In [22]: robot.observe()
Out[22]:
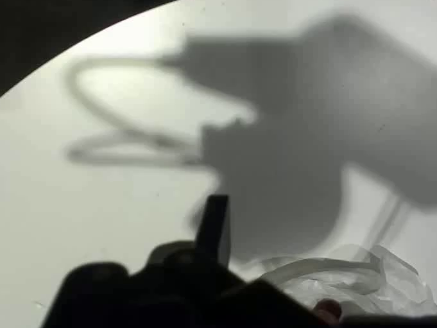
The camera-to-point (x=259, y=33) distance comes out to 474 mm.
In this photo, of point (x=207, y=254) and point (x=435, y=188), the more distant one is point (x=435, y=188).
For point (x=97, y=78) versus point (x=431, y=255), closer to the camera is point (x=97, y=78).
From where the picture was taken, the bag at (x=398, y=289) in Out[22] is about 503 mm away.
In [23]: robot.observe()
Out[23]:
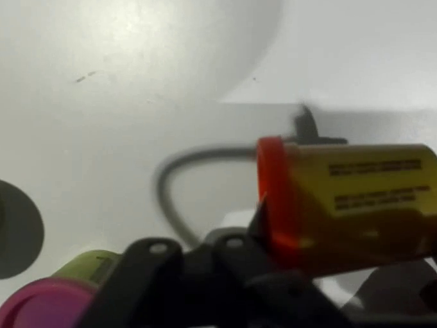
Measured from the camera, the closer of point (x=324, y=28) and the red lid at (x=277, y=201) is the red lid at (x=277, y=201).
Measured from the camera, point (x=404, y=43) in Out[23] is 217 mm away.
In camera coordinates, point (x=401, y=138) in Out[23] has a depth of 225 mm.
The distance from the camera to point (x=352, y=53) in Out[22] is 486 mm.
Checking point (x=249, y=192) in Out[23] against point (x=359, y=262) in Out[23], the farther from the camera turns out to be point (x=249, y=192) in Out[23].
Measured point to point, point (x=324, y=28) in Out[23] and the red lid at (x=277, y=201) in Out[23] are 118 mm apart.
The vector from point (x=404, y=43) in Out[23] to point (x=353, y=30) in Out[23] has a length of 26 mm.
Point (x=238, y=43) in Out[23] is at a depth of 225 mm.
